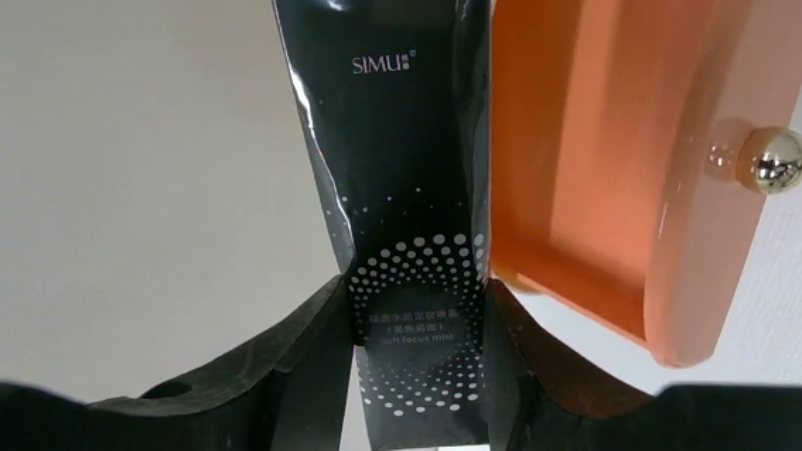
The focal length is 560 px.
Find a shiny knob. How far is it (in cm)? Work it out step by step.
Position in the image: (774, 156)
Edge pixels: (760, 192), (787, 130)
Size in pixels = √((787 - 760)² + (192 - 130)²) = 68 px
Physical size ≈ 2.2 cm
Depth = focal length · physical size / size in pixels = 560 · 2.2 / 68 = 18.1 cm
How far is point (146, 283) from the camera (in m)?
0.433
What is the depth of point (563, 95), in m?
0.273
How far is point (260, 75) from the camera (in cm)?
43.9
